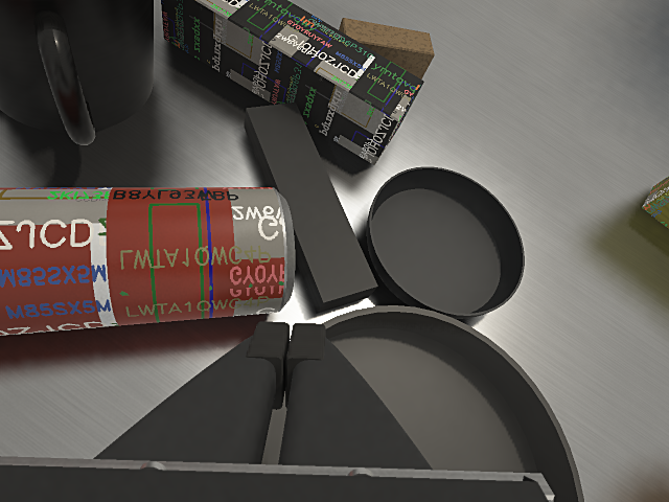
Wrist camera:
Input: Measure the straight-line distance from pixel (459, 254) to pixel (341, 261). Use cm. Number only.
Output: 7.4
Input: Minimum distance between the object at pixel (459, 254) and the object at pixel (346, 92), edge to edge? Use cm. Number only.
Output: 1.7
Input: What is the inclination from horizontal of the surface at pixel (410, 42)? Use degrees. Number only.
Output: 0
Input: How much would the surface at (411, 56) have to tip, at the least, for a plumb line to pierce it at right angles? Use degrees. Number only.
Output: 89
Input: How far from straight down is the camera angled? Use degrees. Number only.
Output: 31
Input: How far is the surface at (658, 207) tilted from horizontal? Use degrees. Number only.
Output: 90
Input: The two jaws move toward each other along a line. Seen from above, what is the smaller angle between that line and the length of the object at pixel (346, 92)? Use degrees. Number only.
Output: 26
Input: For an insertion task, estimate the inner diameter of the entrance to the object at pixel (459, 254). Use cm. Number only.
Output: 8.4
